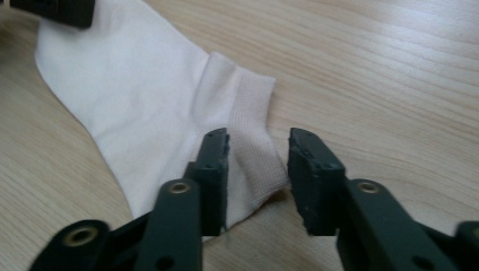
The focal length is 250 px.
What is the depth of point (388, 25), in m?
0.154
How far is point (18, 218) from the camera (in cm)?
11.5
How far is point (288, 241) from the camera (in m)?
0.102
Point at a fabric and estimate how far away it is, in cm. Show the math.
Position in the image: (150, 93)
Edge pixels: (99, 147), (231, 61)
Span in pixels = √((231 − 99)² + (147 − 61)²) = 158 px
Physical span ≈ 8.3 cm
Distance from the camera = focal length × physical span / span in pixels = 250 × 8.3 / 158 = 13.1 cm
